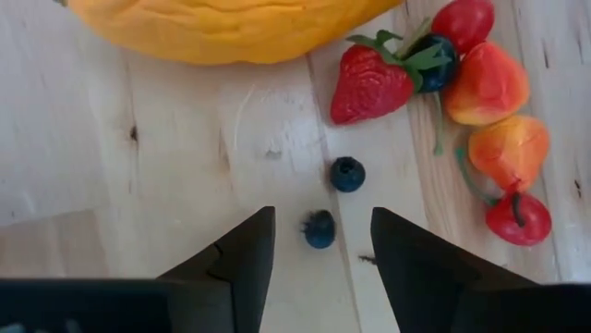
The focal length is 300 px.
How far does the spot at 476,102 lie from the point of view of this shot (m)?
0.131 m
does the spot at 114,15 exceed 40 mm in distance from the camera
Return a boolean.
true
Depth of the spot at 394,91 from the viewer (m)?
0.116 m
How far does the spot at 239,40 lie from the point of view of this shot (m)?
0.084 m
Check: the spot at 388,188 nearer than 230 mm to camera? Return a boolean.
true
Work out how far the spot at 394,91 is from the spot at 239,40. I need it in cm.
6.3 cm
